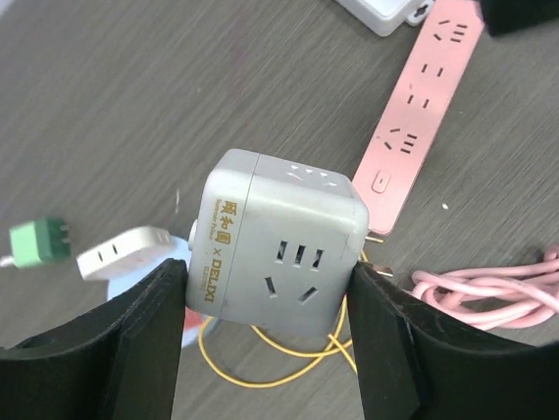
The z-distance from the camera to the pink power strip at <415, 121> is 0.304 m.
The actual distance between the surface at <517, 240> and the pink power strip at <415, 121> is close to 0.125 m.
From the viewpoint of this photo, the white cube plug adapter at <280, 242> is 0.129 m away.
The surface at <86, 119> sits 0.403 m from the camera.
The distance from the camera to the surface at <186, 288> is 0.135 m.
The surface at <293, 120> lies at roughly 0.356 m from the camera.
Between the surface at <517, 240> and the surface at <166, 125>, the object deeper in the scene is the surface at <166, 125>.
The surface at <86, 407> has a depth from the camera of 0.064 m.
